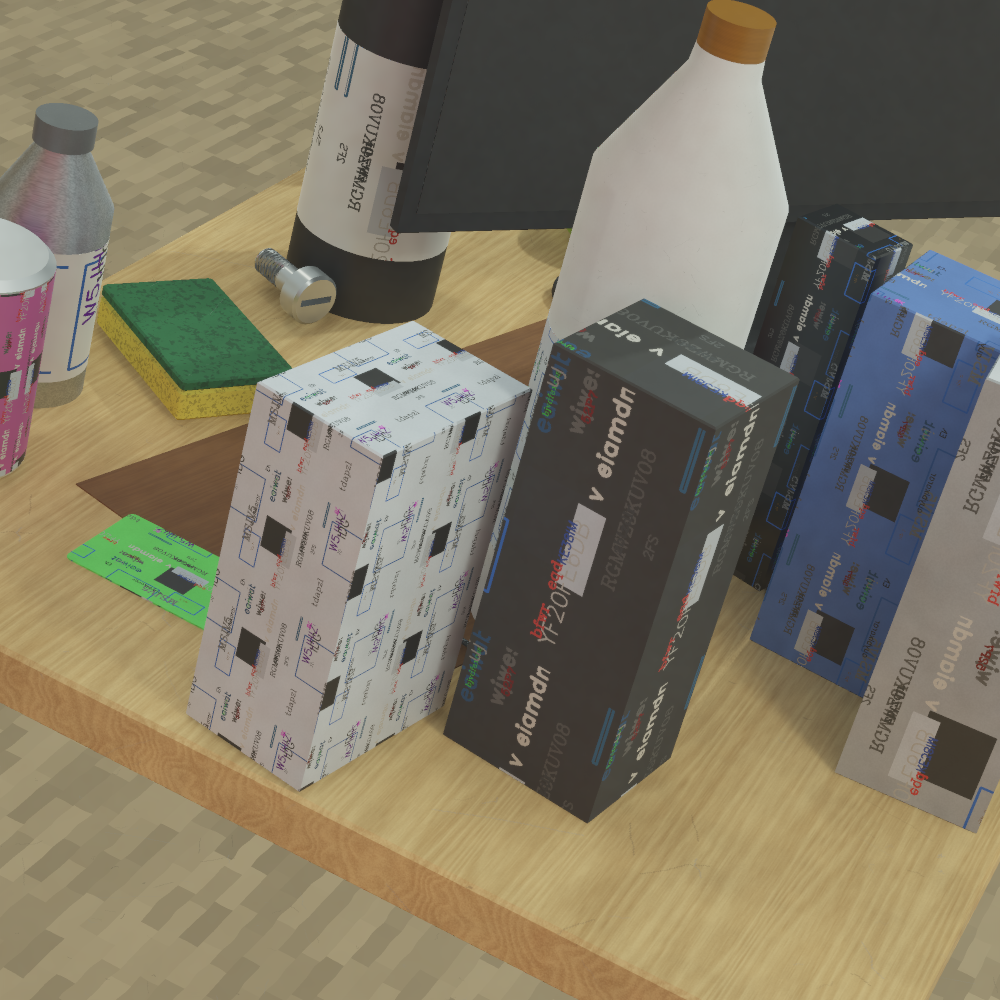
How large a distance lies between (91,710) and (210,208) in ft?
8.743

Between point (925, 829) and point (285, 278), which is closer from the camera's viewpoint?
point (925, 829)

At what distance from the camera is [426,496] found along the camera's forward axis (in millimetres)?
1013

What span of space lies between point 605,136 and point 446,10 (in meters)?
0.134

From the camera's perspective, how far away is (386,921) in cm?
244.7

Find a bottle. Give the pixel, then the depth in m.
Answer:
[73, 232], 1.214 m

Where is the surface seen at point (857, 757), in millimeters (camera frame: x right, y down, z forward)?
(162, 117, 1149)

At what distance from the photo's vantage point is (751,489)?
3.449 ft

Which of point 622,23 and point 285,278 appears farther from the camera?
point 285,278

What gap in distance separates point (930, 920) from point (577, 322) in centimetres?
29.8

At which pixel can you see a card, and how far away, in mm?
(153,566), 1165 mm

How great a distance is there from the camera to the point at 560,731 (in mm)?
1072

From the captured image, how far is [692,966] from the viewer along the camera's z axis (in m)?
1.018

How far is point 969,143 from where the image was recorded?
1.498 meters

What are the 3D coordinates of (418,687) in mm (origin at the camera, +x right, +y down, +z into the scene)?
(-35, 81, 1095)

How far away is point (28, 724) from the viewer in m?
2.572

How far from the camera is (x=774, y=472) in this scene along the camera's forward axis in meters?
1.249

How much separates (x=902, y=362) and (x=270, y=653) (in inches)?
12.64

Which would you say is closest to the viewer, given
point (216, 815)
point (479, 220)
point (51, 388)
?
point (51, 388)
